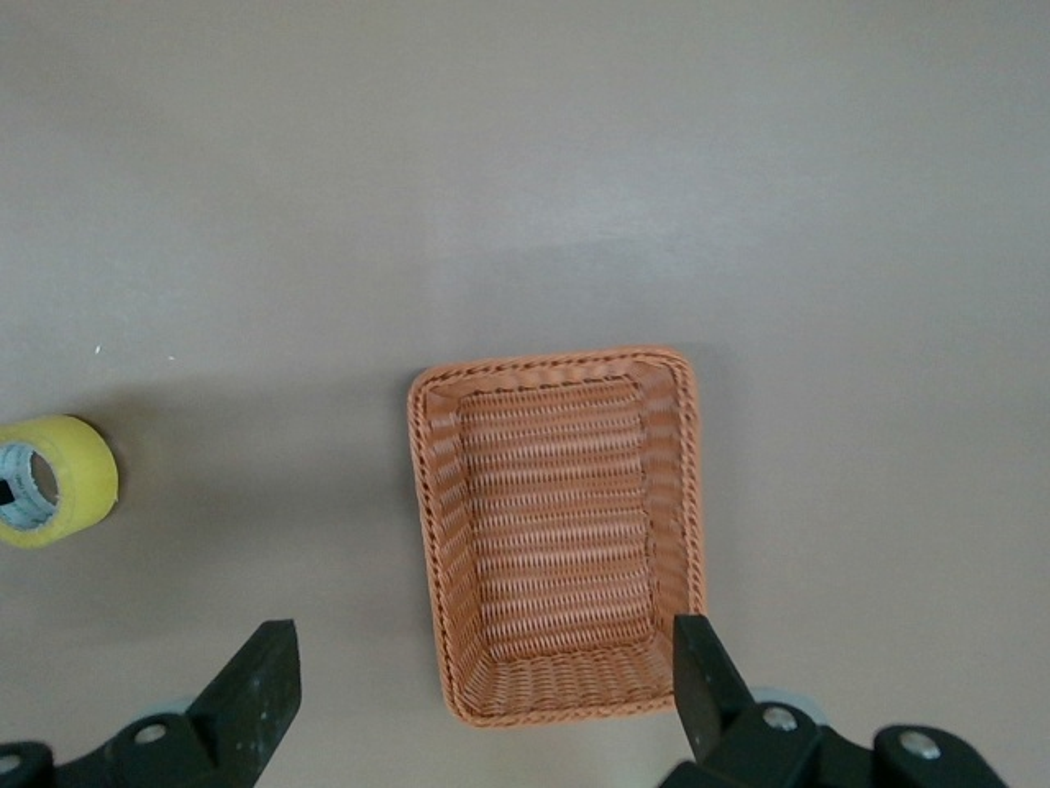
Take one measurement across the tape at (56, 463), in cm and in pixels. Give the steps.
Physical span ≈ 11.0 cm
Opposite edges: (59, 416), (59, 537)
Apparent span = 537 - 416 = 121 px
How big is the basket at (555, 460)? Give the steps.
Physical span ≈ 34.0 cm
Opposite edges: (548, 354), (581, 717)
Apparent span = √((581 - 548)² + (717 - 354)²) = 364 px
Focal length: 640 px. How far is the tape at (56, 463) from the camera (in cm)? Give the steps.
Depth = focal length · physical span / apparent span = 640 · 11.0 / 121 = 58.2 cm
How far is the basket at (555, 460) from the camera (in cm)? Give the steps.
Depth = focal length · physical span / apparent span = 640 · 34.0 / 364 = 59.8 cm
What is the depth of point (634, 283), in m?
0.584
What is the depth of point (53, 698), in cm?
64.2
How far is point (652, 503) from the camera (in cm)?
60.8
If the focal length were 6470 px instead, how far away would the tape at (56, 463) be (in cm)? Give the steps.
Depth = focal length · physical span / apparent span = 6470 · 11.0 / 121 = 588.2 cm
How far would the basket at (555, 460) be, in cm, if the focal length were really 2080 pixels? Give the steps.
Depth = focal length · physical span / apparent span = 2080 · 34.0 / 364 = 194.3 cm
